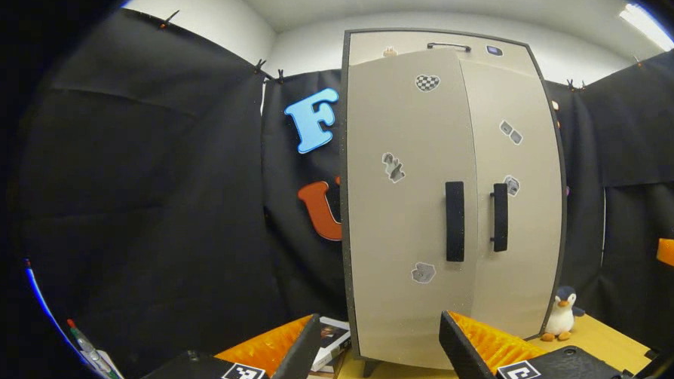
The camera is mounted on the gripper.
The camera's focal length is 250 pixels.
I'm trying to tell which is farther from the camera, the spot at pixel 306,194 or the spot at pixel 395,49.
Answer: The spot at pixel 306,194.
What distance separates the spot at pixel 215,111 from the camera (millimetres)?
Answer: Approximately 814 mm.
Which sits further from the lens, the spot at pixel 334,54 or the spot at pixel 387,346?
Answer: The spot at pixel 334,54.
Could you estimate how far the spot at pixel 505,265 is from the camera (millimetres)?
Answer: Approximately 383 mm.
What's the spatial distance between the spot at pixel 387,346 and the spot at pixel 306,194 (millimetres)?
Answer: Approximately 784 mm.
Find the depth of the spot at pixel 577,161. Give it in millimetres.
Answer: Approximately 730 mm.
